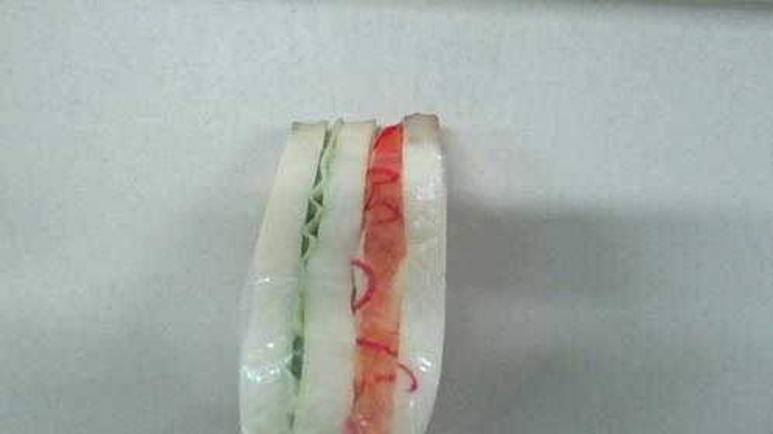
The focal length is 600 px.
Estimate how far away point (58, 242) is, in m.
0.218
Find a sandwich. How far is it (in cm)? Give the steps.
Pixel: (342, 344)
Edge pixels: (240, 387), (435, 394)
Span in the image = √((435 - 240)² + (394 - 387)²) = 195 px
Actual span ≈ 4.3 cm
Depth = focal length · actual span / span in the image = 600 · 4.3 / 195 = 13.2 cm
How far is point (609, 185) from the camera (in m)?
0.206
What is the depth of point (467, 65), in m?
0.196
